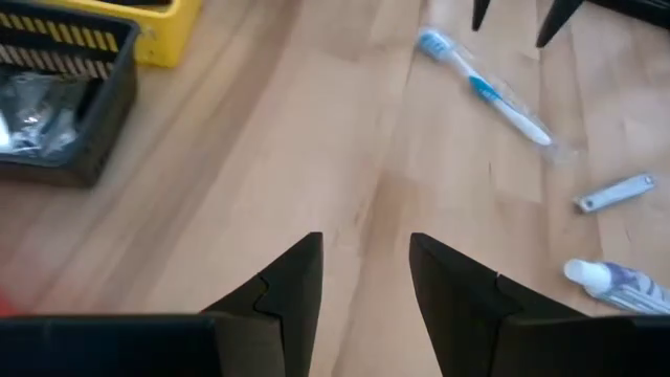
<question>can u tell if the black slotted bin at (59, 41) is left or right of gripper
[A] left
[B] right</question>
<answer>[A]</answer>
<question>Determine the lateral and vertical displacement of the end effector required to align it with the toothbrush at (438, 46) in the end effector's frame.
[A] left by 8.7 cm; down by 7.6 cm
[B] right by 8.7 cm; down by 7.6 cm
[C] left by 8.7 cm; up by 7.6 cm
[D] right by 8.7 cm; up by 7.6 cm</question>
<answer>[D]</answer>
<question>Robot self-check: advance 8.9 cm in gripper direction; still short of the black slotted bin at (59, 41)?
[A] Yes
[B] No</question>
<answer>[A]</answer>
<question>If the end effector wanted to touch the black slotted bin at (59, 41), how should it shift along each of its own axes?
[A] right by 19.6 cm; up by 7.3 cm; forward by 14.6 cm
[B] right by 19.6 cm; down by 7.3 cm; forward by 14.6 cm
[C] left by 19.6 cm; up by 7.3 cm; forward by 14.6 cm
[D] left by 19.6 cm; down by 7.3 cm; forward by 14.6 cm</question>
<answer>[C]</answer>
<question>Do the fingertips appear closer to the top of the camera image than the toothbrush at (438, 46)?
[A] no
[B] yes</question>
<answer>[A]</answer>
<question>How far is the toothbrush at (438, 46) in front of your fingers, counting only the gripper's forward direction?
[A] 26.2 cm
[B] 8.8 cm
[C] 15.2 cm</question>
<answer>[A]</answer>
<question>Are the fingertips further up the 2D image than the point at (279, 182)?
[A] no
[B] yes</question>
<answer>[A]</answer>
